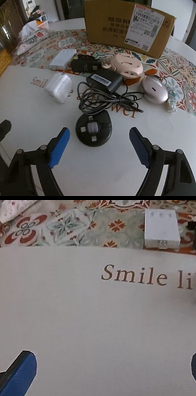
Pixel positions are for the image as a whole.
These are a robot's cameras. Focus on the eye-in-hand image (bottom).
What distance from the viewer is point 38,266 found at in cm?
27.6

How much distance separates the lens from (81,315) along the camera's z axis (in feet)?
0.713

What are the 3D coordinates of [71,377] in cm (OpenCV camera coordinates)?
(-2.8, 8.3, 18.3)

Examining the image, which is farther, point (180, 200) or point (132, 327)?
point (180, 200)

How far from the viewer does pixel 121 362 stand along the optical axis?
0.180 metres

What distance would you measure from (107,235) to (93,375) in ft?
0.654

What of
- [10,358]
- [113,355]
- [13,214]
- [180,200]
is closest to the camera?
[113,355]

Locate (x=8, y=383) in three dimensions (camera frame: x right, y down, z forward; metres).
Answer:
(-0.045, 0.041, 0.078)

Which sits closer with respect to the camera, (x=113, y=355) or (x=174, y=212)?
(x=113, y=355)

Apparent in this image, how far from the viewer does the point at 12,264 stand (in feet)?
0.969

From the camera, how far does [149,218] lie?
25.4cm

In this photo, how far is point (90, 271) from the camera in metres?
0.247

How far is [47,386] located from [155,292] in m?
0.161

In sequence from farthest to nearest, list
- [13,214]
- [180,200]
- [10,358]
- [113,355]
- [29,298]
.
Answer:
[13,214], [180,200], [29,298], [10,358], [113,355]

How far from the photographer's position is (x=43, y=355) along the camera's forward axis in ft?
0.663

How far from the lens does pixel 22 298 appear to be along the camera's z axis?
252mm

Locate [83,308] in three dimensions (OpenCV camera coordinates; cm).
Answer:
(-1.7, 1.3, 22.1)

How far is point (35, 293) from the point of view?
250mm

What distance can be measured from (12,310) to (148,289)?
0.598ft

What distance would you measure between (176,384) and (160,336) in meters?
0.053

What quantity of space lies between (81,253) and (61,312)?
9.4 cm

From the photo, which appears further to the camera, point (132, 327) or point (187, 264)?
point (187, 264)

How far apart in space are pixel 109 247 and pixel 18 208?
0.809ft
